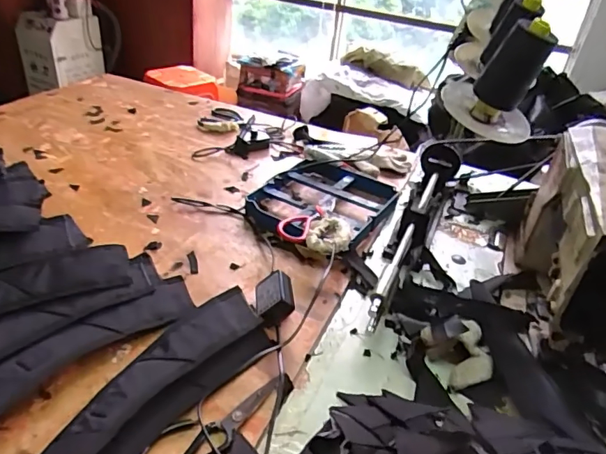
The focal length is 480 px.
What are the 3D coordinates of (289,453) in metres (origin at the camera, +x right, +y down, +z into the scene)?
(-0.014, 0.237, 0.503)

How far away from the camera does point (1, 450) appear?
475 millimetres

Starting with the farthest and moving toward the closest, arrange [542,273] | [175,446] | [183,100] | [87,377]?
[183,100]
[542,273]
[87,377]
[175,446]

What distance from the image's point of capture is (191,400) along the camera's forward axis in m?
0.54

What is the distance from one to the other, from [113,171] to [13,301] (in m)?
0.43

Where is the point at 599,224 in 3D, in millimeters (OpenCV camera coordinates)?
(316, -3, 520)

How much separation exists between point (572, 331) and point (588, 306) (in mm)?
37

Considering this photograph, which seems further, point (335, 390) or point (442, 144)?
point (442, 144)

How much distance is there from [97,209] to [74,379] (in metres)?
0.37

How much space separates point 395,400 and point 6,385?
0.42 m

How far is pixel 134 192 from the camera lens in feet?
2.94

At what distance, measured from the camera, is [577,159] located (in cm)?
69.0

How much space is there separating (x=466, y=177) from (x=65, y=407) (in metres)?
0.83

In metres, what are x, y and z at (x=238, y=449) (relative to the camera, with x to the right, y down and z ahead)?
(-0.067, 0.230, 0.496)

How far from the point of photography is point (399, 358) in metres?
0.63

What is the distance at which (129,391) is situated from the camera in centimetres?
51.0

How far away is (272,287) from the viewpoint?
65.9 centimetres

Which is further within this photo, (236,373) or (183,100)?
(183,100)

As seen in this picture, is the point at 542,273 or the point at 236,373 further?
the point at 542,273

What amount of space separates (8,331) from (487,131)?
0.64 meters

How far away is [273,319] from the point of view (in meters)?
0.63

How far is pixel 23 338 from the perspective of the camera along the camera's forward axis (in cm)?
55.0

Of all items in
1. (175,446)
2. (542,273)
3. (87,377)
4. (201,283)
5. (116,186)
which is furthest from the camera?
(116,186)
